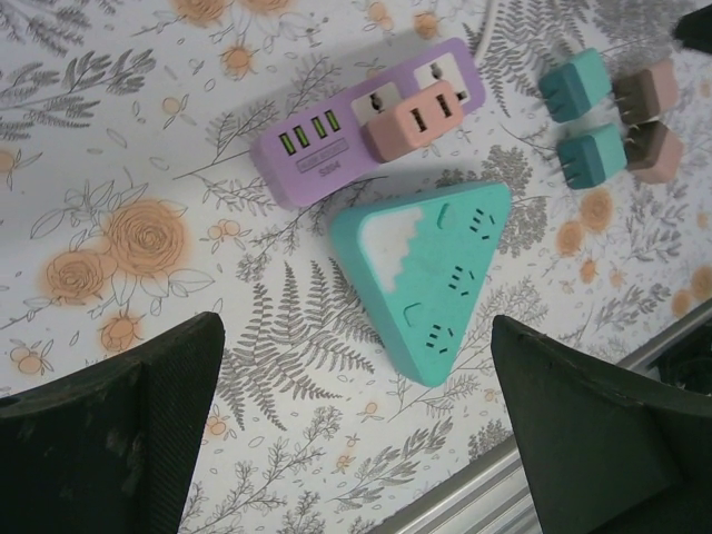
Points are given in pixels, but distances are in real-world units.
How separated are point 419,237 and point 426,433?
161 millimetres

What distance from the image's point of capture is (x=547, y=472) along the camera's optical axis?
0.10m

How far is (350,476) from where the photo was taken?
1.026 feet

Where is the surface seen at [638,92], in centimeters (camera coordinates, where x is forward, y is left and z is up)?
(37.1, -24.7, 15.1)

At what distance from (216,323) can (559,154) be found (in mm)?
331

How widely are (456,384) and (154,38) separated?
311mm

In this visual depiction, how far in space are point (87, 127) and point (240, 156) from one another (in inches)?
3.26

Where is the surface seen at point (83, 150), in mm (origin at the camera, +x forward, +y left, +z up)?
(235, 146, 64)

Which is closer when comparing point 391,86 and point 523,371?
point 523,371

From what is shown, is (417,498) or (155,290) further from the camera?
(417,498)

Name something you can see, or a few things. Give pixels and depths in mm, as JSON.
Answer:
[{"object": "purple power strip", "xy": [306, 157], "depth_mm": 252}, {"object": "teal triangular socket block", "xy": [445, 278], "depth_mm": 287}]

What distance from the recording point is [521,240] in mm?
357

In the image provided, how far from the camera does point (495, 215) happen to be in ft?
1.00

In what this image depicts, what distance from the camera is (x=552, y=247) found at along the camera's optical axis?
1.218 feet

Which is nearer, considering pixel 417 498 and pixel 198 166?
pixel 198 166

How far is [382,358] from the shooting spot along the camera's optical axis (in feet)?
1.03

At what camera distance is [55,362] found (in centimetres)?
23.7

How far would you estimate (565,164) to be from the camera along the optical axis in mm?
361
